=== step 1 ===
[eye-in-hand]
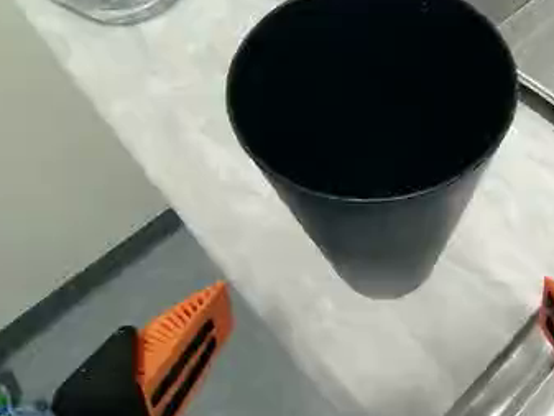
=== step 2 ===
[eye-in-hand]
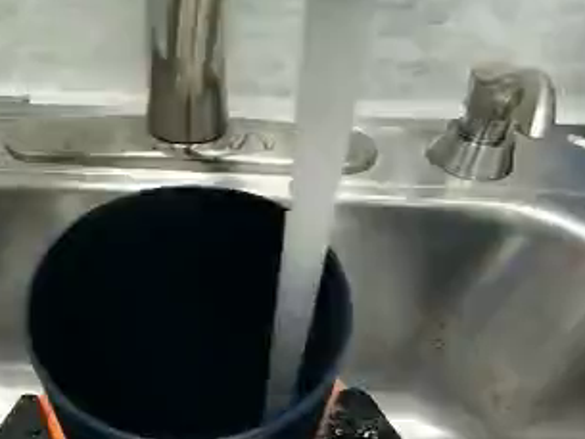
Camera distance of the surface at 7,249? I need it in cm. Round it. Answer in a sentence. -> The range from the camera to the surface at 7,249 is 30 cm.
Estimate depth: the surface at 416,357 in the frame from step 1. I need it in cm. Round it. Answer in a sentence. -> The surface at 416,357 in the frame from step 1 is at a depth of 23 cm.
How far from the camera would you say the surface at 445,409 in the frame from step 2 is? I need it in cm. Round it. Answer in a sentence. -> In camera coordinates, the surface at 445,409 in the frame from step 2 has a depth of 39 cm.
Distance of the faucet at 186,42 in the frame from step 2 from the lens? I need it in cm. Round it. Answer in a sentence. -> The camera's distance to the faucet at 186,42 in the frame from step 2 comes out to 26 cm.
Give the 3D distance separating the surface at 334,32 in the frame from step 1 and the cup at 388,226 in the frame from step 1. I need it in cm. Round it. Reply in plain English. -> Straight-line distance, the surface at 334,32 in the frame from step 1 to the cup at 388,226 in the frame from step 1: 8 cm.
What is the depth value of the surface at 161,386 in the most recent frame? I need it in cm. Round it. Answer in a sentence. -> The distance from the camera to the surface at 161,386 in the most recent frame is 17 cm.
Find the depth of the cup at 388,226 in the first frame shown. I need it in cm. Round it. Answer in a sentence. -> Along the camera's viewing axis, the cup at 388,226 in the first frame shown is 11 cm out.
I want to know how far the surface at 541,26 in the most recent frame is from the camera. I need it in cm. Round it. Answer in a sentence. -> In camera coordinates, the surface at 541,26 in the most recent frame has a depth of 39 cm.
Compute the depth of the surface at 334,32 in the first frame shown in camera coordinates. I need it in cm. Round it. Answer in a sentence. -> Seen from the camera, the surface at 334,32 in the first frame shown lies at a depth of 15 cm.
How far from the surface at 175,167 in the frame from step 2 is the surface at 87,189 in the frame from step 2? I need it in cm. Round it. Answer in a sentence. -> In the real scene, the surface at 87,189 in the frame from step 2 and the surface at 175,167 in the frame from step 2 are separated by 6 cm, point to point.
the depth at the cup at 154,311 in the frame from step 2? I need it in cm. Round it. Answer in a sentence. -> The camera is separated from the cup at 154,311 in the frame from step 2 by 16 cm.
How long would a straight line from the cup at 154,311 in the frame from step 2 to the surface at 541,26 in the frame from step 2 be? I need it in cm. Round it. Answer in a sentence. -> In the real scene, the cup at 154,311 in the frame from step 2 and the surface at 541,26 in the frame from step 2 are separated by 36 cm, point to point.
